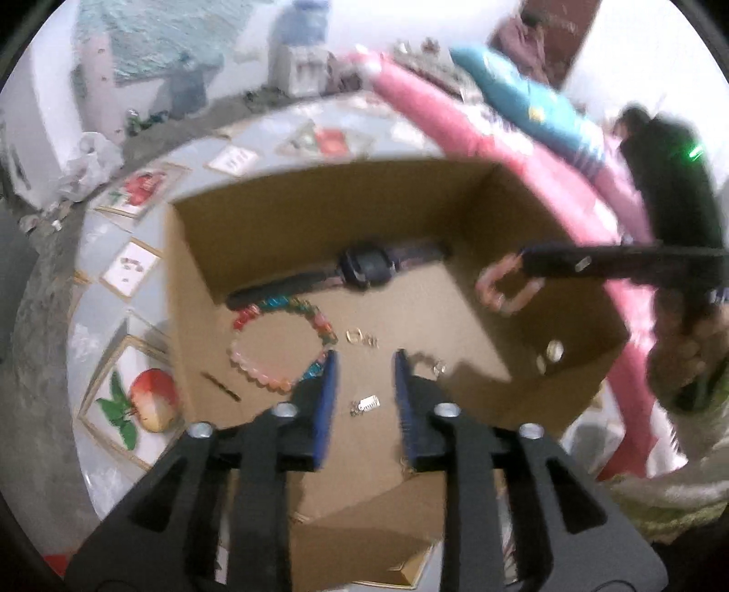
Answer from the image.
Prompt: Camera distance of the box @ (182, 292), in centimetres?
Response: 12.8

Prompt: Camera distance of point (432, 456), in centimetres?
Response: 6.4

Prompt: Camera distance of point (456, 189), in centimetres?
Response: 26.6

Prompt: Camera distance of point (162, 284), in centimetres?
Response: 22.5

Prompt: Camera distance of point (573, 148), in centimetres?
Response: 48.5

